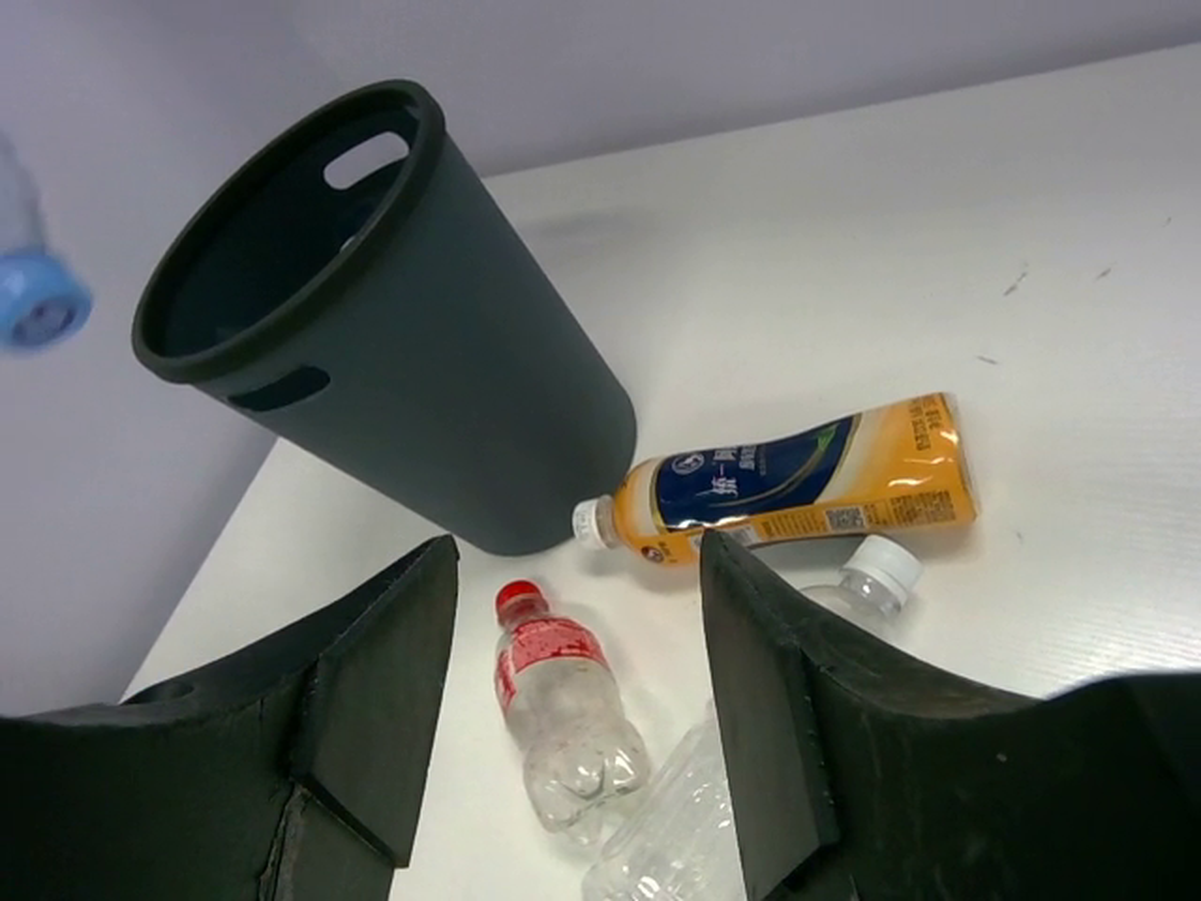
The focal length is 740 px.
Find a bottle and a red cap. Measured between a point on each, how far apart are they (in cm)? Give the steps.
Bottle: at (556, 689), depth ≈ 36.9 cm
Red cap: at (518, 590), depth ≈ 45.4 cm
Offset across the image ≈ 4.5 cm
Depth offset = 45.4 - 36.9 = 8.5 cm
Total distance = √(offset across the image² + depth offset²) = √(4.5² + 8.5²) = 9.6 cm
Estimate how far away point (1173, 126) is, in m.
0.43
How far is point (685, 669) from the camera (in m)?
0.40
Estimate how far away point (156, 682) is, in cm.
64.0
